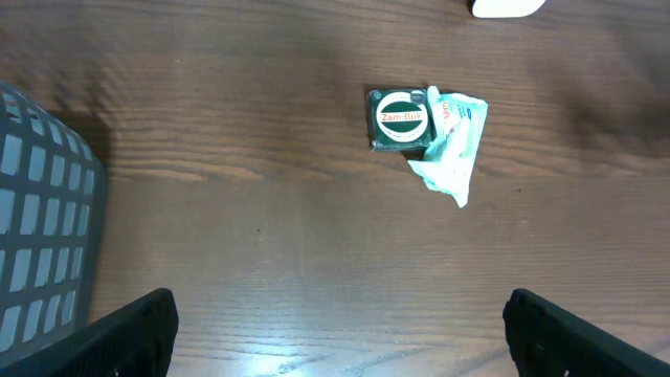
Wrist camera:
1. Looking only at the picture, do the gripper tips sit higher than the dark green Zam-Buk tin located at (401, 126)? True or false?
False.
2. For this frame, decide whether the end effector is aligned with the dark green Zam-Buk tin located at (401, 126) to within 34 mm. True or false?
False
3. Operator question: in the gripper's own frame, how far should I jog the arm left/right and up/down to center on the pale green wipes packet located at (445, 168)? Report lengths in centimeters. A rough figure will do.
It's 11 cm to the right and 6 cm down.
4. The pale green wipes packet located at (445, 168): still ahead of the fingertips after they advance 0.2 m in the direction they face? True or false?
True
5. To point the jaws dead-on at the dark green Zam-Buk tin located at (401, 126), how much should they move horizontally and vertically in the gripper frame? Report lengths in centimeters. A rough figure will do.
To line the gripper up with the dark green Zam-Buk tin located at (401, 126) in its own frame, it should move 7 cm to the right and 3 cm down.
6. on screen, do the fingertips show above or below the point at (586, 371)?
In the image, the fingertips are above the point at (586, 371).
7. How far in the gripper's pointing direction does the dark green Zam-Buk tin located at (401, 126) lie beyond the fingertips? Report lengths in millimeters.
It's 283 mm.
